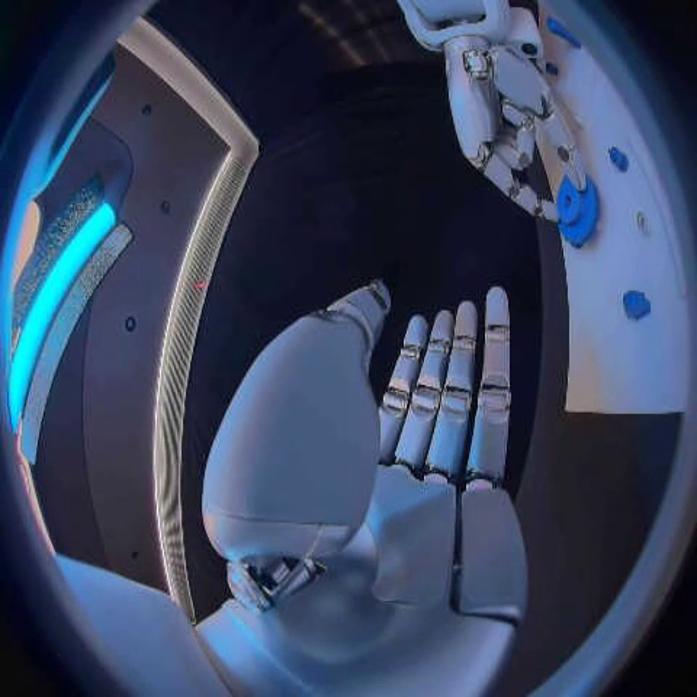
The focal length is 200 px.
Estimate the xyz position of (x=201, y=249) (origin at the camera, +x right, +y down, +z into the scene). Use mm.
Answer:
(-1044, -562, 1065)

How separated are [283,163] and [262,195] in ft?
0.71

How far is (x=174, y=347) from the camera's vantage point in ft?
3.28

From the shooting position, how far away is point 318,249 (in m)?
0.75

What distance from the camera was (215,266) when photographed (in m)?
1.13

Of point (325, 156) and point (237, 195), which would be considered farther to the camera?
point (237, 195)

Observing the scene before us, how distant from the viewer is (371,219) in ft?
2.18

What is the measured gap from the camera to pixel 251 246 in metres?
0.96

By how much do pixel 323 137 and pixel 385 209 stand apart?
689mm

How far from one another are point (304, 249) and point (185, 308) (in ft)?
3.12

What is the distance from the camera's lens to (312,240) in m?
0.77

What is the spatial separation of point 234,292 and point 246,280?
10.5 cm

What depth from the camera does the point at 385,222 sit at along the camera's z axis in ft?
2.10

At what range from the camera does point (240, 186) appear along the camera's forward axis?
3.856ft

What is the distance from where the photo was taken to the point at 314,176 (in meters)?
0.84

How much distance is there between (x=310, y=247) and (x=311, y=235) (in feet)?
0.16

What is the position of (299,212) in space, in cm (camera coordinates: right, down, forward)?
(-24.7, -52.6, 83.8)

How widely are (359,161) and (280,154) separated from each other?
0.71 m

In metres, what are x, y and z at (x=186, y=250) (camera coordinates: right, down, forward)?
(-1.128, -0.546, 1.003)
